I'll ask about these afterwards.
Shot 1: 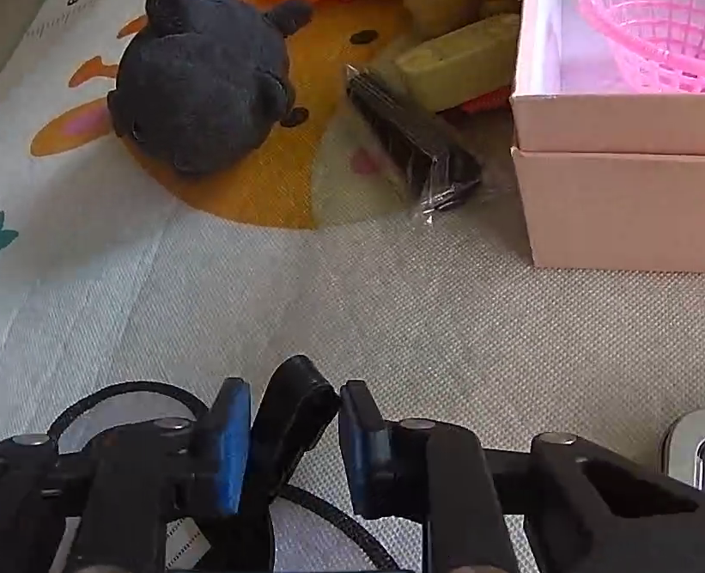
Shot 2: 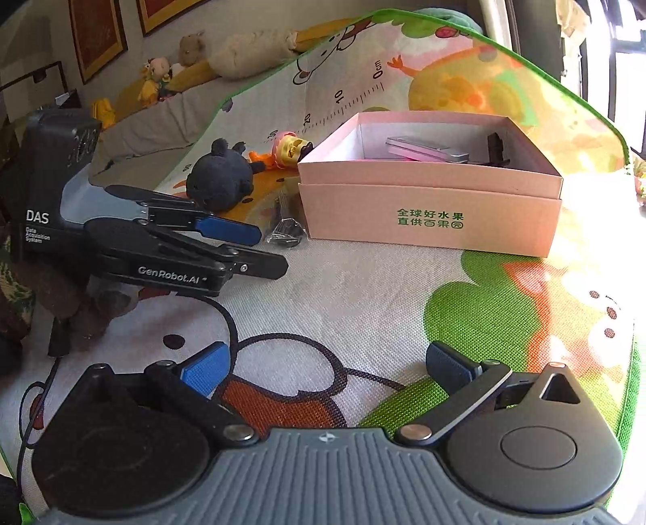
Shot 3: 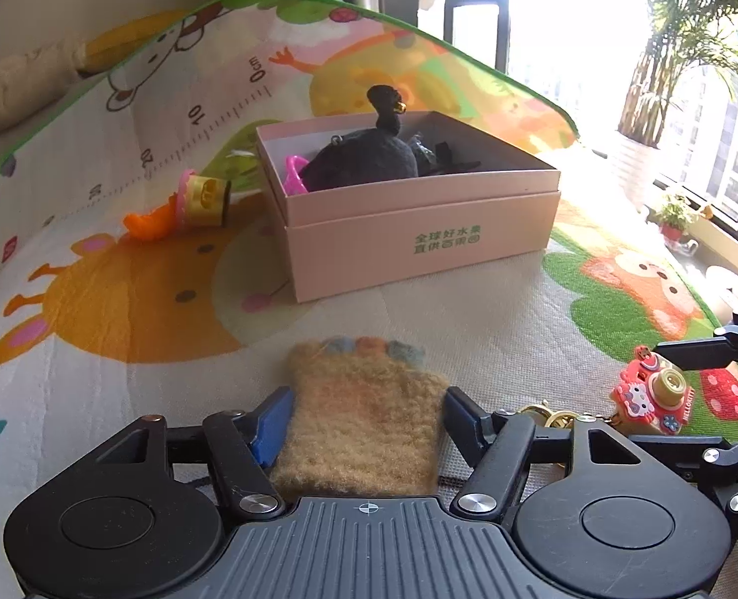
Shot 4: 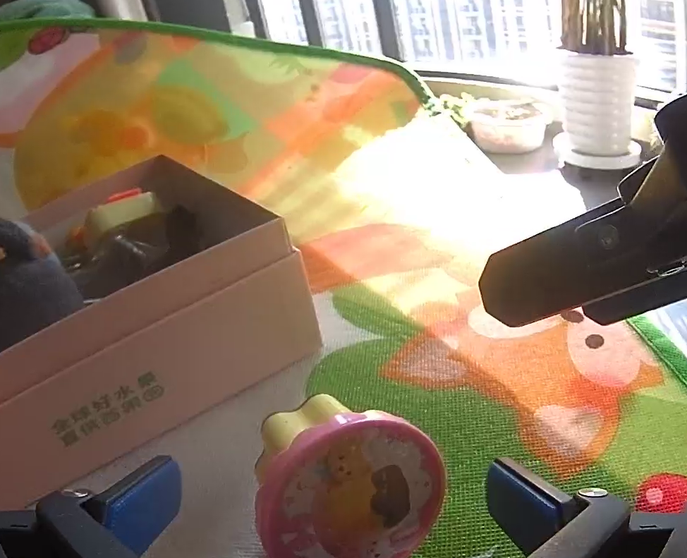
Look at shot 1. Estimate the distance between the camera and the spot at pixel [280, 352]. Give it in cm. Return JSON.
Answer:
{"result_cm": 21.0}
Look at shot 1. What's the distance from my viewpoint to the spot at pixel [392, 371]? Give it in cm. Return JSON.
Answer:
{"result_cm": 19.3}
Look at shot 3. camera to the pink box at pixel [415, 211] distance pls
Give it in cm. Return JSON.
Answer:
{"result_cm": 20.6}
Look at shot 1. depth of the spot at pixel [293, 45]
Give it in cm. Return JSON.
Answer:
{"result_cm": 31.5}
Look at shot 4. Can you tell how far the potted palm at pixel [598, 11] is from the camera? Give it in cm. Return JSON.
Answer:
{"result_cm": 140.0}
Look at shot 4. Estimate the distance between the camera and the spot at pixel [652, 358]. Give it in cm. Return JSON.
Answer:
{"result_cm": 19.4}
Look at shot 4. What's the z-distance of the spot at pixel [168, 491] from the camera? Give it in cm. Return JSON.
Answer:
{"result_cm": 12.4}
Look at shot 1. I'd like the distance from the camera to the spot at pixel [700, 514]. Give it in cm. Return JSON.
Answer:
{"result_cm": 6.7}
